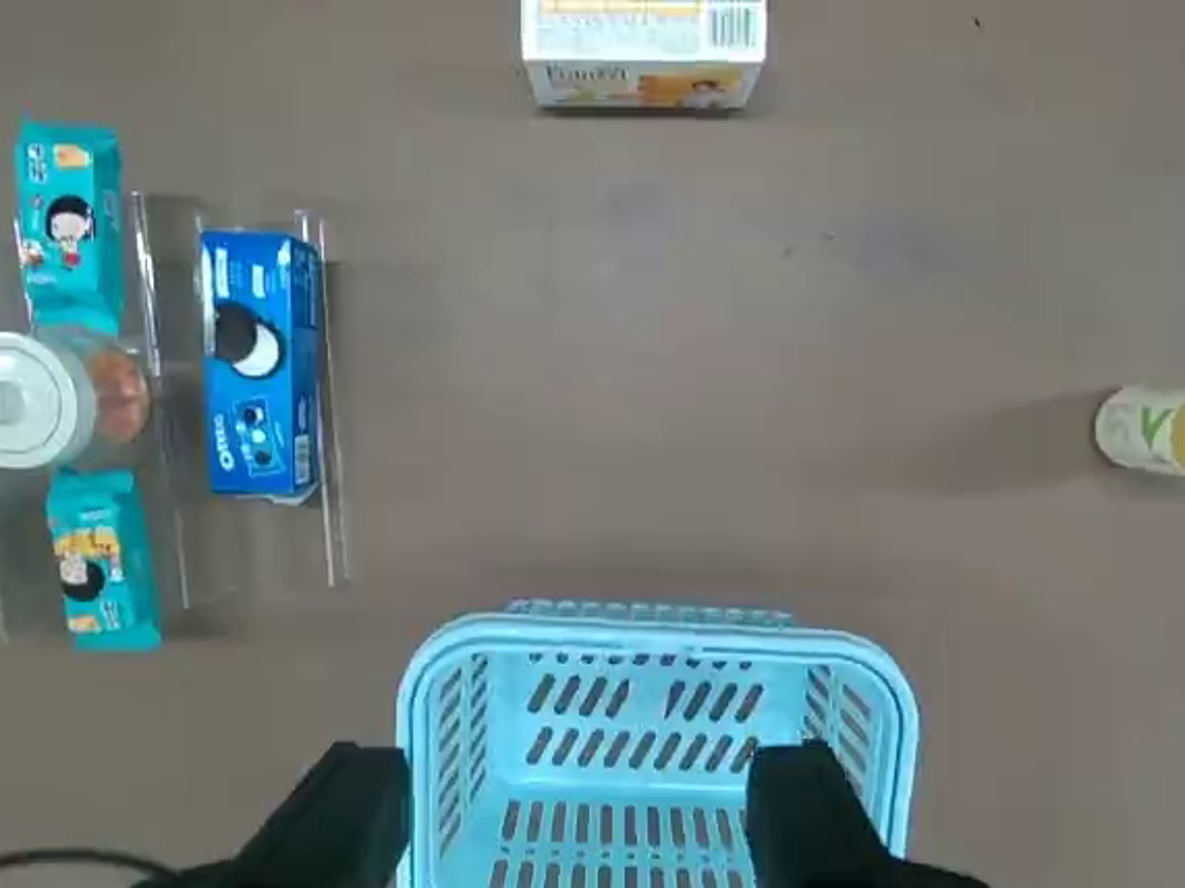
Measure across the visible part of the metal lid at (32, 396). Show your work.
Actual size ~ 7.8 cm
Endpoints: (32, 335), (32, 469)
Size in pixels = 469 - 335 = 134 px
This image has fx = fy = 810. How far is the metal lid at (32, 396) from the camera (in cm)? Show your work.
Distance from the camera = focal length * actual size / size in pixels = 810 * 7.8 / 134 = 47.1 cm
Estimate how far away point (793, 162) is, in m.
0.611
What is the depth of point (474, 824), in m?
0.616
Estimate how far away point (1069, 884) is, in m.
0.712
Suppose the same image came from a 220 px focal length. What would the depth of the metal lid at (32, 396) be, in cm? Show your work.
Distance from the camera = focal length * actual size / size in pixels = 220 * 7.8 / 134 = 12.8 cm
